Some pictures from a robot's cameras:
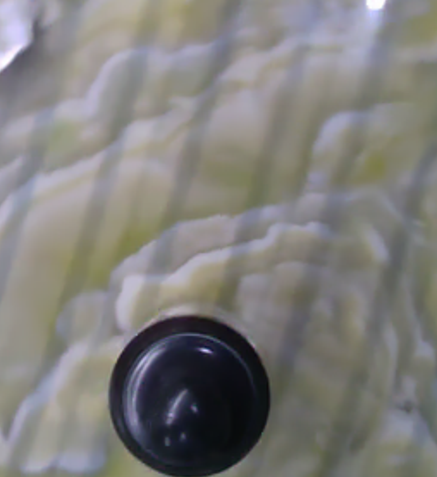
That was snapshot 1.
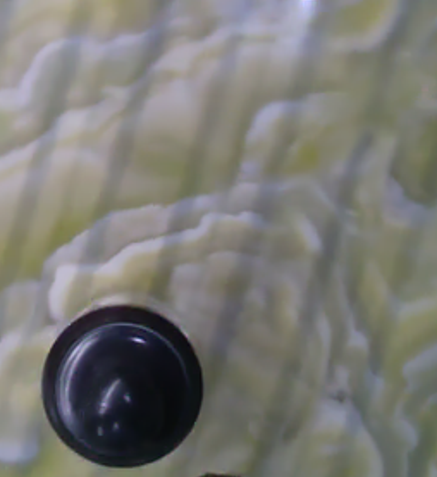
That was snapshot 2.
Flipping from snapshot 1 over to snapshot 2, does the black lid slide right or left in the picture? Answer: left
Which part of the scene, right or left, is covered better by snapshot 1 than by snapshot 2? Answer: left
